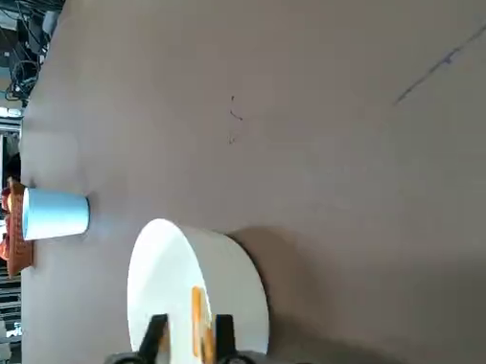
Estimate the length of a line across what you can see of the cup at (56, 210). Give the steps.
Physical size ≈ 6.5 cm
Endpoints: (56, 192), (56, 237)
Size in pixels = 237 - 192 = 45 px
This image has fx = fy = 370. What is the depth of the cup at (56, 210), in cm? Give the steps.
Depth = focal length × physical size / size in pixels = 370 × 6.5 / 45 = 53.4 cm
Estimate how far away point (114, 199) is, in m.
0.45
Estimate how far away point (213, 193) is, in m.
0.26
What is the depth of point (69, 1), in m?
0.72
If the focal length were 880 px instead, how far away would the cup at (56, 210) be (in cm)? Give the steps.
Depth = focal length × physical size / size in pixels = 880 × 6.5 / 45 = 127.1 cm
